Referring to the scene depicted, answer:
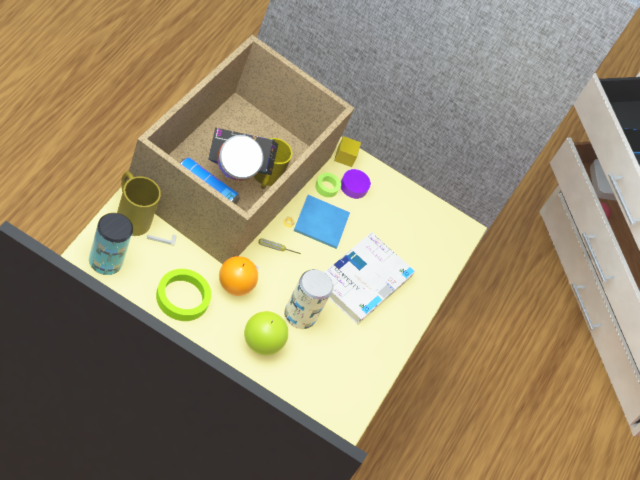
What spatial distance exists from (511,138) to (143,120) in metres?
1.120

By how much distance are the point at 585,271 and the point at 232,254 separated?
133.7 cm

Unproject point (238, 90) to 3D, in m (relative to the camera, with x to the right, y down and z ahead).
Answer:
(-0.173, -0.317, 2.931)

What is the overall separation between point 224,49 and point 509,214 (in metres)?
0.921

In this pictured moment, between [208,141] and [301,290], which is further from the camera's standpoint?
[208,141]

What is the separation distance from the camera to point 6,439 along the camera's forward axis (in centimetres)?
270.4

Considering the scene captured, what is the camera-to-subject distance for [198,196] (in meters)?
2.599

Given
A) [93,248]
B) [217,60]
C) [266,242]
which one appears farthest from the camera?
[217,60]

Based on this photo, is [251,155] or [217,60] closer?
[251,155]

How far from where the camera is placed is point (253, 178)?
9.281 feet

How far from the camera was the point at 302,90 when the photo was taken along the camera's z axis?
281.9 centimetres

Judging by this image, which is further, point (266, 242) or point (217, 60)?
point (217, 60)

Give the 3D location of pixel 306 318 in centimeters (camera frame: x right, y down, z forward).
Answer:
(-2.6, 14.9, 262.7)

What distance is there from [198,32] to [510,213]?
1011 millimetres

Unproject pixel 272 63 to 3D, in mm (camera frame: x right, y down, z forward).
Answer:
(-97, -360, 2819)

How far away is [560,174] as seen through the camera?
3559 millimetres

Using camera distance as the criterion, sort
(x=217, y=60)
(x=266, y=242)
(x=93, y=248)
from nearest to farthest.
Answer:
1. (x=93, y=248)
2. (x=266, y=242)
3. (x=217, y=60)

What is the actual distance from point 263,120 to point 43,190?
79.7 centimetres

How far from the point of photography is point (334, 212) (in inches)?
111.47

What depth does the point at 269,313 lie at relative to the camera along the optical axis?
8.461 feet

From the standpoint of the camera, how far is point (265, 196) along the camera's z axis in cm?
260.1

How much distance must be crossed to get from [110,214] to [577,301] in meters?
1.628

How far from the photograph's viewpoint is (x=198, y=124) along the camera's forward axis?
285.0 centimetres
